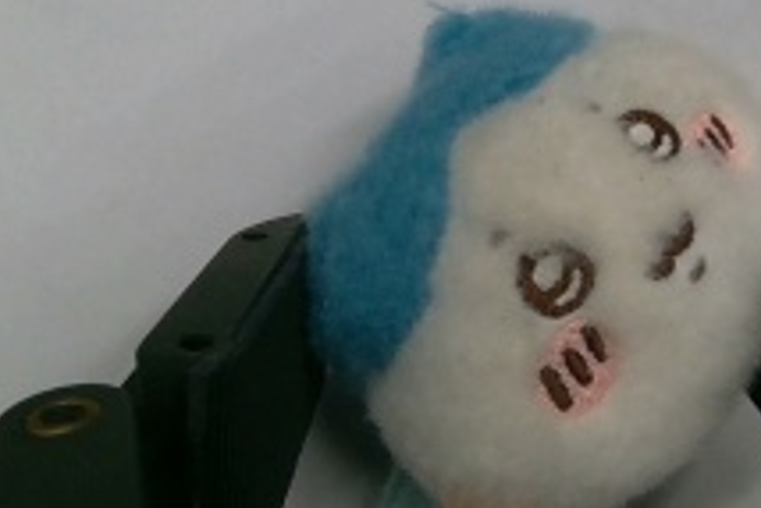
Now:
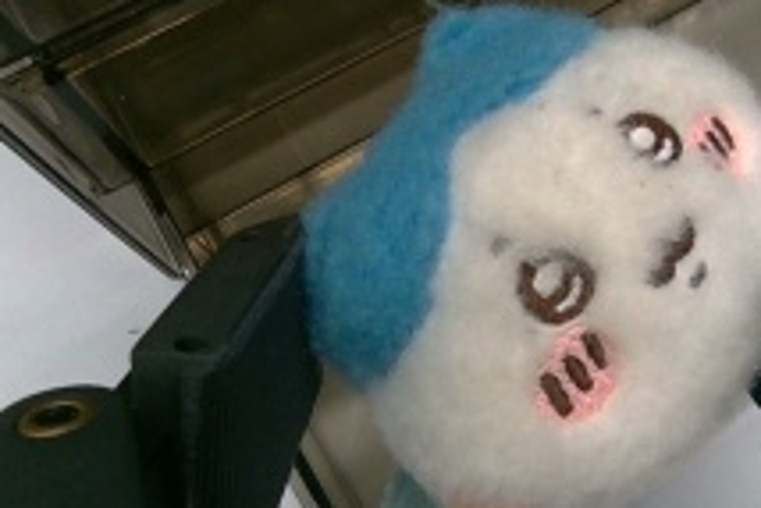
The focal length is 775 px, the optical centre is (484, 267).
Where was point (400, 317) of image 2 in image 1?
moved
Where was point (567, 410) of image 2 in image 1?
moved
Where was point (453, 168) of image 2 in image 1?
moved
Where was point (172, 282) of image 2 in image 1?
out of view
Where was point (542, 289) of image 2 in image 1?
moved
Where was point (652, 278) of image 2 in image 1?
moved
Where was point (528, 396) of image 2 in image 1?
moved
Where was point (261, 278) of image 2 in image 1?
on the gripper
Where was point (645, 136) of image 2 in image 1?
moved
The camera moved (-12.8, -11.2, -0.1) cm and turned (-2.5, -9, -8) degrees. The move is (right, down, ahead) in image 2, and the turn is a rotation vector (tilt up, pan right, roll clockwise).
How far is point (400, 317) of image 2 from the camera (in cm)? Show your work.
Same point in image 1: it moved, so can't triangulate
Estimated depth ≈ 7.2 cm
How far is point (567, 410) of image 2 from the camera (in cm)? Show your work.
Same point in image 1: it moved, so can't triangulate
Estimated depth ≈ 7.0 cm
